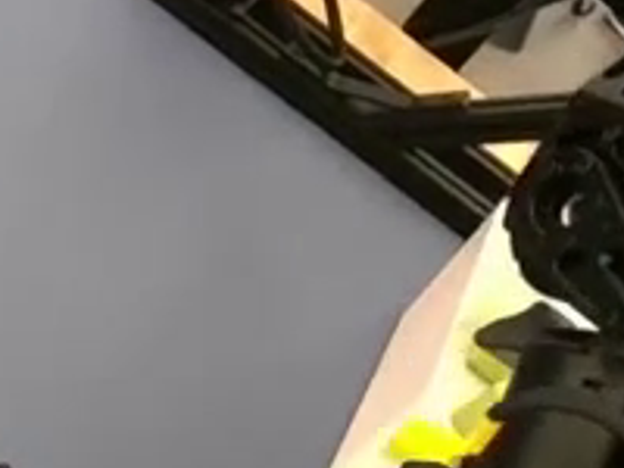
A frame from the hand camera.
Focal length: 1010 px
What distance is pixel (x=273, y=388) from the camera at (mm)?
Approximately 455 mm
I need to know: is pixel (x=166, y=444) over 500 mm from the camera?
No
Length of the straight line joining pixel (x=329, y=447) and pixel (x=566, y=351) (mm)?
Approximately 159 mm
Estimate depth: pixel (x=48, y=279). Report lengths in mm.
Approximately 417 mm
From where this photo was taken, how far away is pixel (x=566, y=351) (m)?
Approximately 0.323 m
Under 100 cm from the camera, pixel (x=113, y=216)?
Yes
